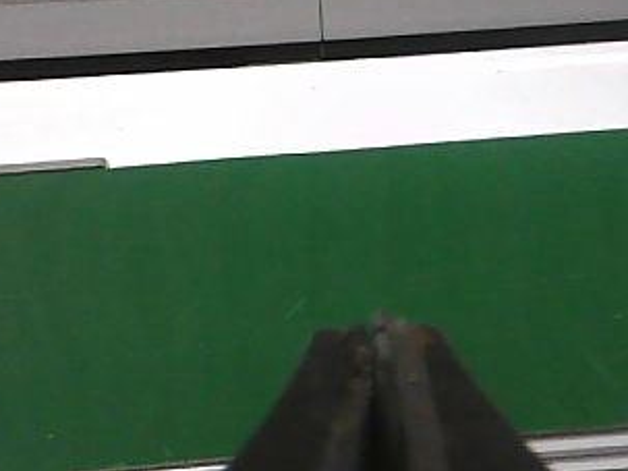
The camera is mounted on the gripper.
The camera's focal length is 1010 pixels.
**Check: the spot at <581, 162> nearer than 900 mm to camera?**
Yes

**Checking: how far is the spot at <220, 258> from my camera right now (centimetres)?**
39.4 cm

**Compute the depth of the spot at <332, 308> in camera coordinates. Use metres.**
0.373 m

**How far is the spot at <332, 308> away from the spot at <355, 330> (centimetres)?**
25.5 cm

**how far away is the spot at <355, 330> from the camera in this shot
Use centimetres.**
11.8 cm

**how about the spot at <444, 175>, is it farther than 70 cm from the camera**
No

